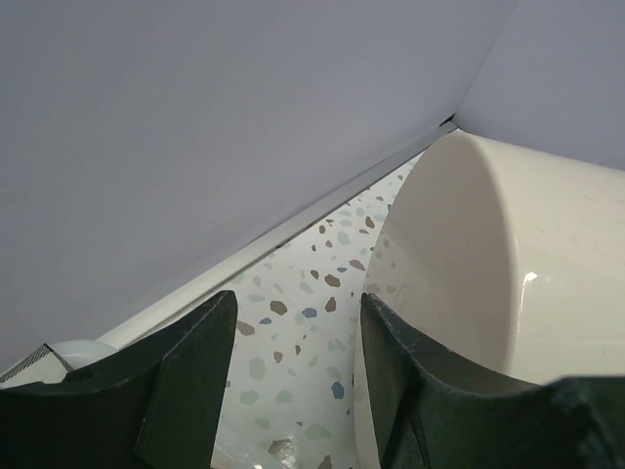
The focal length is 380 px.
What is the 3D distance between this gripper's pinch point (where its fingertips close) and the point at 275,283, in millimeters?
262

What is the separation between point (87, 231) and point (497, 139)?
0.718 metres

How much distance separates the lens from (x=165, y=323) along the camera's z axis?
0.357 meters

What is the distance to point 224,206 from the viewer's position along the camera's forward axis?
0.375 metres

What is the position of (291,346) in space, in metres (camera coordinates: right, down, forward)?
(-0.026, 0.104, 0.366)

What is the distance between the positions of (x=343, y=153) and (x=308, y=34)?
8.36 inches

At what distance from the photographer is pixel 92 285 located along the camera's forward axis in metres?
0.305

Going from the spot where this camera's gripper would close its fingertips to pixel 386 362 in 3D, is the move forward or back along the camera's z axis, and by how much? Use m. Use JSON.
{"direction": "back", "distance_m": 0.050}

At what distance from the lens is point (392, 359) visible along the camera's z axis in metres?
0.091

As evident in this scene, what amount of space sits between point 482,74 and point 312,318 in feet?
1.917

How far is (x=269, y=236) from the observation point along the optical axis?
17.87 inches

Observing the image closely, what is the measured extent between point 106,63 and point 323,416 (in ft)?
0.998

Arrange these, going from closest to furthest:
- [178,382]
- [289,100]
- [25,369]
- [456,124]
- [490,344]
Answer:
[178,382] → [490,344] → [25,369] → [289,100] → [456,124]

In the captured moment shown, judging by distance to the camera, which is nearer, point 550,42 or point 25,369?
point 25,369

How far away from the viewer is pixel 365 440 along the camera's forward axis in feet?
0.987

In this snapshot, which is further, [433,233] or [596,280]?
[433,233]

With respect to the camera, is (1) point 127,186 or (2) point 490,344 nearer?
(2) point 490,344

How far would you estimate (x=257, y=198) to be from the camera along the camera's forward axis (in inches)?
16.24

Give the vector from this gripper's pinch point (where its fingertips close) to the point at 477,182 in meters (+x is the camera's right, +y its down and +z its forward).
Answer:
(0.088, -0.052, 0.043)

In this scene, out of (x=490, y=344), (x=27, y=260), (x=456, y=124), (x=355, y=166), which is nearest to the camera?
(x=490, y=344)

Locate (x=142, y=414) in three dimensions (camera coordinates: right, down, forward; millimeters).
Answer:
(-32, 32, 67)

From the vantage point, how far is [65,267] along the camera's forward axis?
0.891 feet

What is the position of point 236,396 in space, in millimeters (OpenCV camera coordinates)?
(-70, 136, 326)

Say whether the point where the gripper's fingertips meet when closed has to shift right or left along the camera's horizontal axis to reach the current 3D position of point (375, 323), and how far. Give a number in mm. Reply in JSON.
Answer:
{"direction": "right", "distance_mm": 25}

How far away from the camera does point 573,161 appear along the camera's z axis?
0.218 meters

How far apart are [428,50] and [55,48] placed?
1.418ft

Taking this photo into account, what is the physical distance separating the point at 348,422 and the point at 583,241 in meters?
0.251
